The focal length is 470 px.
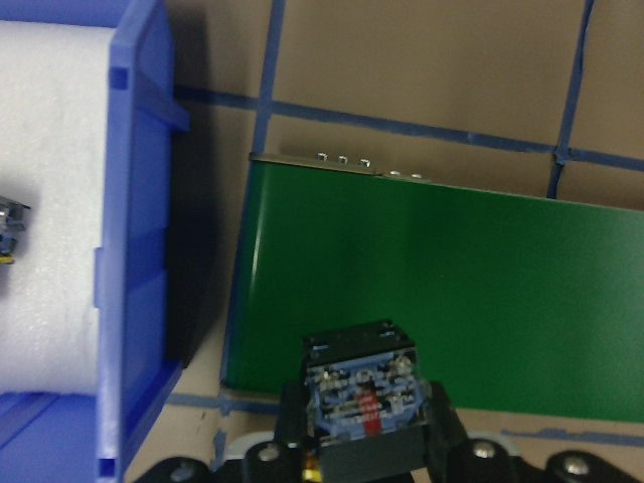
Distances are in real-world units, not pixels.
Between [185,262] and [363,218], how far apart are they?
0.499ft

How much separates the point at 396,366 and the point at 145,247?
0.675 feet

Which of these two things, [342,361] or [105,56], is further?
[105,56]

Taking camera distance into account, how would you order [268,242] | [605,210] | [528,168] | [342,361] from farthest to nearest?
[528,168]
[605,210]
[268,242]
[342,361]

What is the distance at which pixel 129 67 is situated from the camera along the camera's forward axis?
0.224 metres

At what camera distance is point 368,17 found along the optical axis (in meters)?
0.356

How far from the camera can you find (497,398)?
325 mm

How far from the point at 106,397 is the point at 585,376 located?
31.0 cm

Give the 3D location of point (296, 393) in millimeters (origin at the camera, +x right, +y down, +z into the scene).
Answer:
(-11, 50, 155)

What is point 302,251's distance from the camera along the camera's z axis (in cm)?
30.3

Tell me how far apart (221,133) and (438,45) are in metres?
0.181

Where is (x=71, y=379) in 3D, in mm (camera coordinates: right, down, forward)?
(-185, 98, 334)

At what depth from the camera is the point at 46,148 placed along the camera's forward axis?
31.8 cm

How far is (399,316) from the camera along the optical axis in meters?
0.313

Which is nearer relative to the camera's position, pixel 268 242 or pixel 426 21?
pixel 268 242

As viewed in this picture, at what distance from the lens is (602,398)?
13.16 inches

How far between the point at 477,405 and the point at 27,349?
12.48 inches

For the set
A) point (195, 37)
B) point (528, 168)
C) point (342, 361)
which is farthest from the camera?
point (528, 168)

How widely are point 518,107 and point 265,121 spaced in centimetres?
20.3

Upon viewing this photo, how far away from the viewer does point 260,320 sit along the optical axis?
0.304 m

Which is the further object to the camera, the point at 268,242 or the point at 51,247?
the point at 51,247

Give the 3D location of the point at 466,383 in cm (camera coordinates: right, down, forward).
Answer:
(9.4, 9.7, 32.2)

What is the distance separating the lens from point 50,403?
1.080 feet
